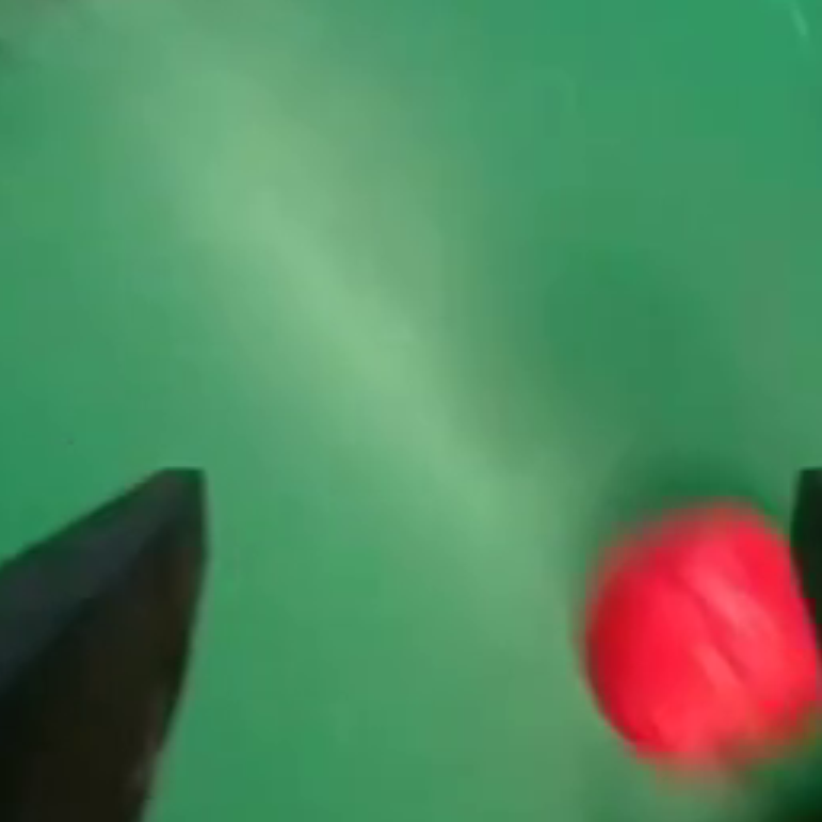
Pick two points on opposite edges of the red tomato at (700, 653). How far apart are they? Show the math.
True size ≈ 7.1 cm
Endpoints: (658, 523), (737, 767)
Apparent size = √((737 - 658)² + (767 - 523)²) = 256 px
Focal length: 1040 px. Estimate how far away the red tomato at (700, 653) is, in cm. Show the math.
Depth = focal length × true size / apparent size = 1040 × 7.1 / 256 = 28.8 cm
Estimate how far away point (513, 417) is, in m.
0.320
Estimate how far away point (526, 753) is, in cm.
33.7
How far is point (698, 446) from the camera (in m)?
0.315
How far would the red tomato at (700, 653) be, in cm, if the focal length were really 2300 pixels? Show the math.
Depth = focal length × true size / apparent size = 2300 × 7.1 / 256 = 63.8 cm
